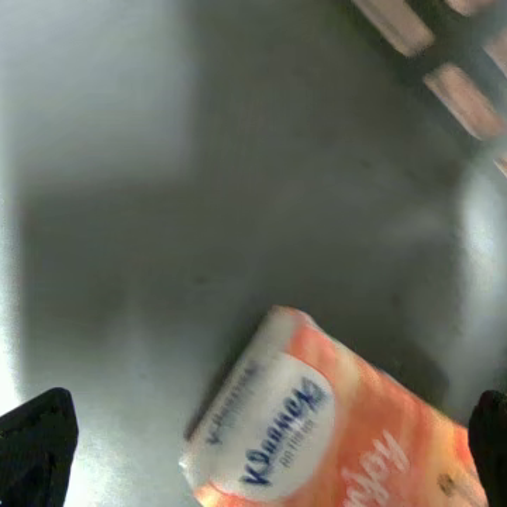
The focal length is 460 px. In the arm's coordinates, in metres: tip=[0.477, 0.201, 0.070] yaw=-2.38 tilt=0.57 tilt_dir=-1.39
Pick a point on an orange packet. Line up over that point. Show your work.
Orange packet: pixel (316, 435)
Going straight down, the gripper lands at: (221, 371)
Gap right in the image ≈ 0.020 m
Gap up in the image ≈ -0.014 m
Image right, in the arm's axes = (cos(yaw), sin(yaw)) = (cos(-2.38), sin(-2.38)) = (-0.724, -0.690)
Image up, in the arm's axes = (-sin(yaw), cos(yaw)) = (0.690, -0.724)
Move = gap right × image right + gap up × image up = 0.020 × (-0.724, -0.690) + (-0.014) × (0.690, -0.724) = (-0.024, -0.004) m
Goal = tip + move = (0.477, 0.201) + (-0.024, -0.004) = (0.453, 0.197) m
Length of the move = √((-0.024)² + (-0.004)²) = 0.024 m
Lined up already (within 0.02 m)? 0.024 ≥ 0.02, so no
